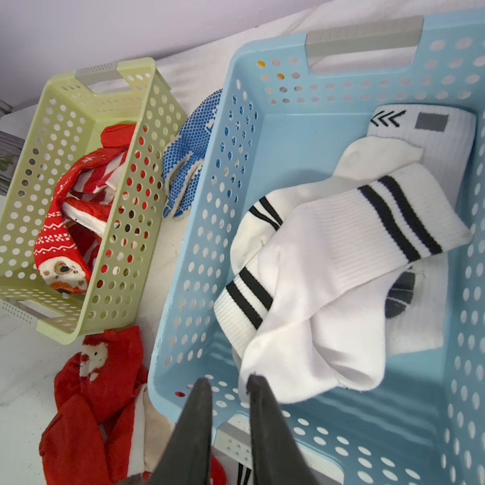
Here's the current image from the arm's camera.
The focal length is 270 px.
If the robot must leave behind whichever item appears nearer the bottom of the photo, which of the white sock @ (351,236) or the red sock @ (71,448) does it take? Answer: the white sock
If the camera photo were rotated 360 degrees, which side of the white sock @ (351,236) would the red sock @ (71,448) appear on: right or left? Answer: left
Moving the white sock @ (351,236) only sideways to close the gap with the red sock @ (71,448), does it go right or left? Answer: left
